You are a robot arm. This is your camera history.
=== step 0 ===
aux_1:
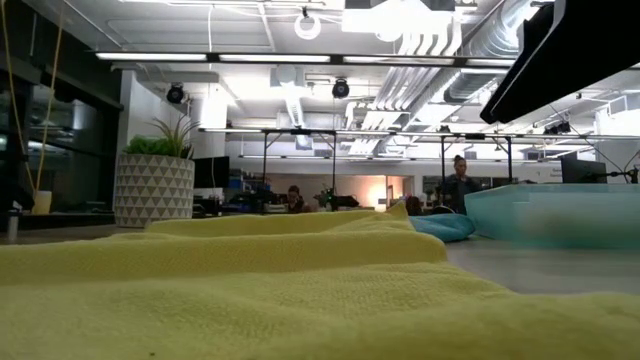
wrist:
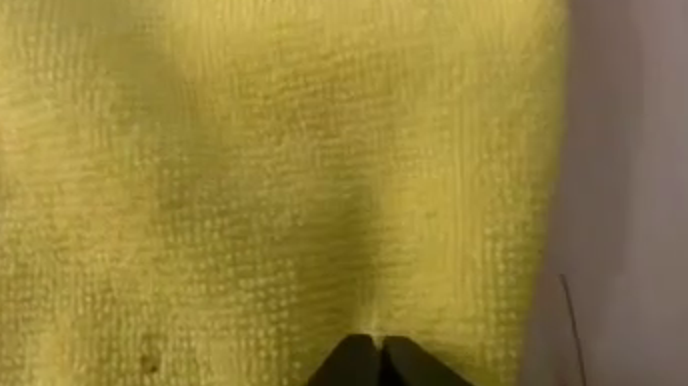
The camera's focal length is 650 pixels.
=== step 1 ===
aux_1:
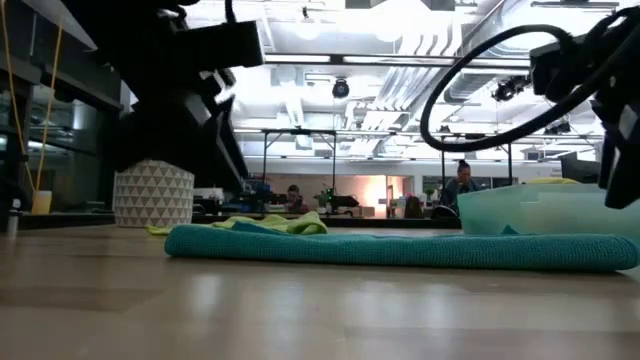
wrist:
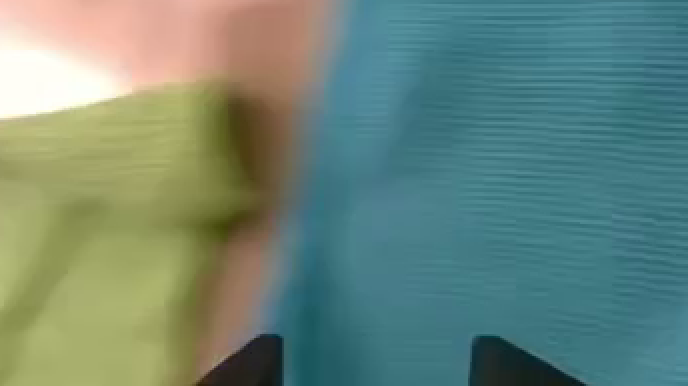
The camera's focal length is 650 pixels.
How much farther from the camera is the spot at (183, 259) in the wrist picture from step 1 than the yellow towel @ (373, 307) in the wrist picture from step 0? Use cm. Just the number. 10.2
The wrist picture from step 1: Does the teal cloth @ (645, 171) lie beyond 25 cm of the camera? No.
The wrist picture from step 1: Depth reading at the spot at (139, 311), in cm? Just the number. 21.3
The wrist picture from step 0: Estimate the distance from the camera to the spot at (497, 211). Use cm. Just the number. 10.4
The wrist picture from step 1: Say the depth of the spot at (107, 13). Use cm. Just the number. 26.5
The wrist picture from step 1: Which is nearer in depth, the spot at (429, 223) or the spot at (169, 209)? spot at (429, 223)
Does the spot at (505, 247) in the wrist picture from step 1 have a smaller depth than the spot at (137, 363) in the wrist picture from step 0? No.
